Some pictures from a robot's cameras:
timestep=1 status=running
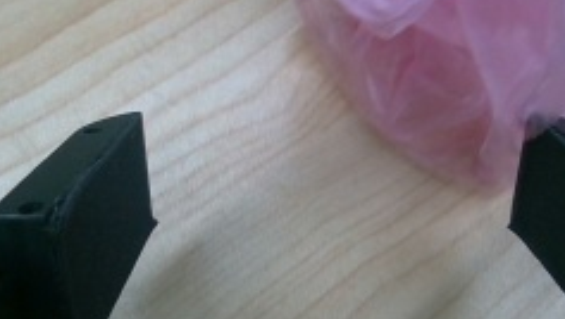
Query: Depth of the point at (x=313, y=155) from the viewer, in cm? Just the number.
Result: 12.8
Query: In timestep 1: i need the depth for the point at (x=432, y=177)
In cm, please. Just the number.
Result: 12.2
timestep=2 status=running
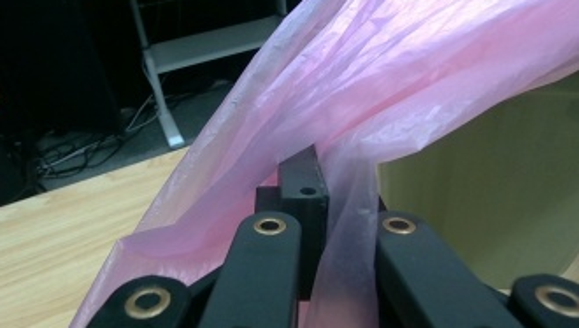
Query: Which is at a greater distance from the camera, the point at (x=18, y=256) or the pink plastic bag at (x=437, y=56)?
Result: point at (x=18, y=256)
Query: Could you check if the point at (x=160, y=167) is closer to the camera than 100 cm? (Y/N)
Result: Y
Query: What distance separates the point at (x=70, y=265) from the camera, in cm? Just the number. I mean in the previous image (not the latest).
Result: 6.9
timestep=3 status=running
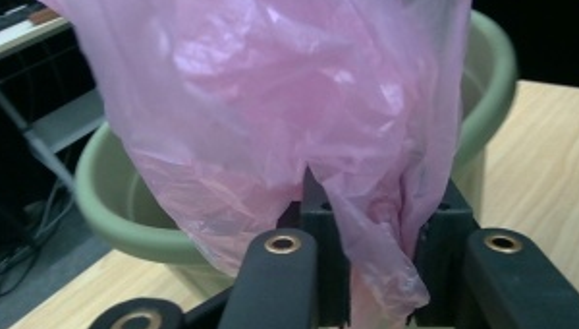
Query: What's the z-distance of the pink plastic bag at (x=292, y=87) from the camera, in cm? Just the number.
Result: 10.0
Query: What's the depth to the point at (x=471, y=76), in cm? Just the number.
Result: 20.5
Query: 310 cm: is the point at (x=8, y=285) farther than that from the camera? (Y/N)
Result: N
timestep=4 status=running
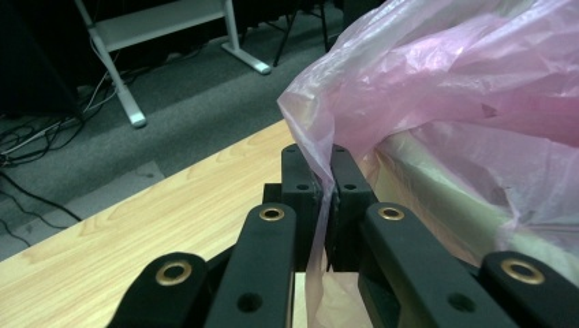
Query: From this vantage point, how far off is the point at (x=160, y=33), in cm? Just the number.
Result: 167.1
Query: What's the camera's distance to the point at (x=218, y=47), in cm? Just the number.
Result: 211.5
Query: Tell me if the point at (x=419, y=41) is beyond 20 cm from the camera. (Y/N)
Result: N
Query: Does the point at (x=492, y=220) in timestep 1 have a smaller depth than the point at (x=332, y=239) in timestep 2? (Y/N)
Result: N
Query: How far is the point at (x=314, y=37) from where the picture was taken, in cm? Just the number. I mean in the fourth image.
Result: 217.0
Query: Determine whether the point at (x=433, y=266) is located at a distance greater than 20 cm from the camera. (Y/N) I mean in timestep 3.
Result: N
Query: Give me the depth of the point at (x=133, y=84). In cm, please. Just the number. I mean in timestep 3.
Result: 10.6
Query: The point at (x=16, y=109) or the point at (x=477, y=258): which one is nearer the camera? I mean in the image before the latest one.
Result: point at (x=477, y=258)
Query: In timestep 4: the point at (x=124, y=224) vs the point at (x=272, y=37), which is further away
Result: point at (x=272, y=37)
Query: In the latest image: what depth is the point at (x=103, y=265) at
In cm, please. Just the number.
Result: 28.0
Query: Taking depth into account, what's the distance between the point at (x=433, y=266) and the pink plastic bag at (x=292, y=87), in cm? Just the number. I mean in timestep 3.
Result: 5.1
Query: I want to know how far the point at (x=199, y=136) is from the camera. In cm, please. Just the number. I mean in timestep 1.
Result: 13.0
